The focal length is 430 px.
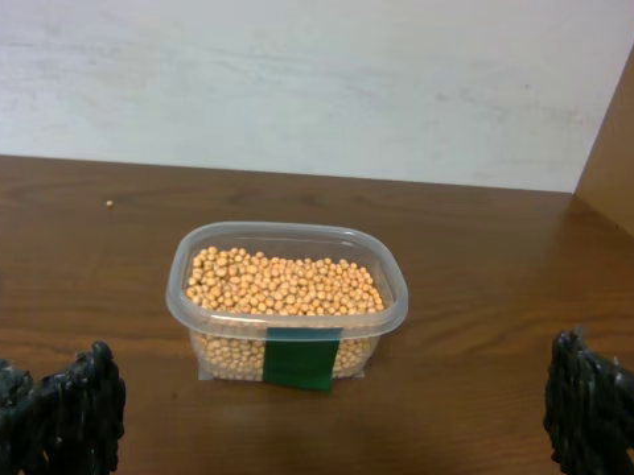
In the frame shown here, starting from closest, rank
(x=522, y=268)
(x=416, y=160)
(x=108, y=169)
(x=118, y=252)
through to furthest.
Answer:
(x=118, y=252) → (x=522, y=268) → (x=108, y=169) → (x=416, y=160)

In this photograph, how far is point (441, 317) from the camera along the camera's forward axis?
0.385m

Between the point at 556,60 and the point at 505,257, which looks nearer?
the point at 505,257

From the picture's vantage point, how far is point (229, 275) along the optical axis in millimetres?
311

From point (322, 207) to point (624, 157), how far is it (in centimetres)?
44.7

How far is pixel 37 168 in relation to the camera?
0.549 metres

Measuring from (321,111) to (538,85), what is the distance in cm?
31.3

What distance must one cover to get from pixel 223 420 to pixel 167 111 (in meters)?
0.420

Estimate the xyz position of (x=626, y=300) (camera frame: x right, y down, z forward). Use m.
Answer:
(0.328, 0.067, 0.444)

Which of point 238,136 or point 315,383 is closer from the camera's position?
point 315,383

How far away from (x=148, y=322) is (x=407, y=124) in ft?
1.435

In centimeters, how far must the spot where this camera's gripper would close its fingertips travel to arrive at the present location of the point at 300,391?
21.6

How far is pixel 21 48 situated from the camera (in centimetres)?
49.9

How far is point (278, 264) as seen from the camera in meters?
0.331

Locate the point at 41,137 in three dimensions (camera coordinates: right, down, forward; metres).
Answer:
(-0.354, -0.128, 0.553)

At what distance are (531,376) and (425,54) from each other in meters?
0.420

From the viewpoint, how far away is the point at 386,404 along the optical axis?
11.70 inches

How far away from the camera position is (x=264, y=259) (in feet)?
1.098

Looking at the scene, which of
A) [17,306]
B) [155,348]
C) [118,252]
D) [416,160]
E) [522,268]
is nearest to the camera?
[155,348]

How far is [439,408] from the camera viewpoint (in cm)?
29.9

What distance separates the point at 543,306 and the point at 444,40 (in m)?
0.360

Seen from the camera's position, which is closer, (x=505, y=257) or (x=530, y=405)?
(x=530, y=405)

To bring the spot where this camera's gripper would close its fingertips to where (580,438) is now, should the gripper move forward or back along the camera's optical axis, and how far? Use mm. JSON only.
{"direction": "back", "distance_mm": 18}

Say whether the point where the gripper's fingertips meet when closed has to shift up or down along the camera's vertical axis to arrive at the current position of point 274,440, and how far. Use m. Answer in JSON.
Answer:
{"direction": "down", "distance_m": 0.091}

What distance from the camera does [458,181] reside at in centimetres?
66.4

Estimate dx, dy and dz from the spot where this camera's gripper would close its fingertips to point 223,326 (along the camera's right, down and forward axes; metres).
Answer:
(-0.056, 0.018, 0.157)

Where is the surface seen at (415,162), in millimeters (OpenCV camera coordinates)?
(147, -112, 638)
